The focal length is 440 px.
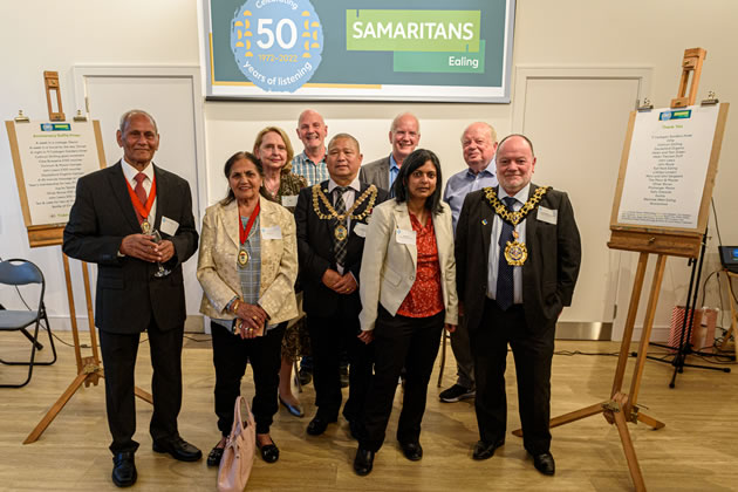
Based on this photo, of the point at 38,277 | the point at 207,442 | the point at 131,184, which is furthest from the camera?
the point at 38,277

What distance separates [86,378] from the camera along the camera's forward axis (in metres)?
2.80

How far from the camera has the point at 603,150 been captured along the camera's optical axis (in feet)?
13.3

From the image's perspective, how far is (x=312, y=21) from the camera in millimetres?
3828

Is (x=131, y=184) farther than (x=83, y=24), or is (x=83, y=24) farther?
(x=83, y=24)

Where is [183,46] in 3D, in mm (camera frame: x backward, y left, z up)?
(-3889, 1640, 1764)

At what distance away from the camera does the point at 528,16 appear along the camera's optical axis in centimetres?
388

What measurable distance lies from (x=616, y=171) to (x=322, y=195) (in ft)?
10.1

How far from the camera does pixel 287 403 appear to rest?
2.86 m

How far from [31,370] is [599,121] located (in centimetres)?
504

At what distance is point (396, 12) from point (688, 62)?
7.76 ft

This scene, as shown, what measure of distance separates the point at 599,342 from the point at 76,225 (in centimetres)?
433

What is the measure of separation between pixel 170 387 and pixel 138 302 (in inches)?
20.0

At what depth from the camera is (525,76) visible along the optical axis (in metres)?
3.95

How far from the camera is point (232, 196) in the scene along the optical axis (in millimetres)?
2215

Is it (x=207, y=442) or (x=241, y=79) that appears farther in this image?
(x=241, y=79)

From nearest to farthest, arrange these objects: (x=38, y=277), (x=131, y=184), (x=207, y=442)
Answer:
(x=131, y=184)
(x=207, y=442)
(x=38, y=277)

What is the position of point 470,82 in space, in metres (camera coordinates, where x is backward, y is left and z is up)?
(-3.96, -0.91, 1.47)

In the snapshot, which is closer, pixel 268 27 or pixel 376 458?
pixel 376 458

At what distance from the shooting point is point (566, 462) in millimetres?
2398

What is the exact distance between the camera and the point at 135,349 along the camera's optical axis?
2207mm

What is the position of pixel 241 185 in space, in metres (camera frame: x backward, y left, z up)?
(-2.12, 0.61, 0.29)

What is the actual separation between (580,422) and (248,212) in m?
2.41
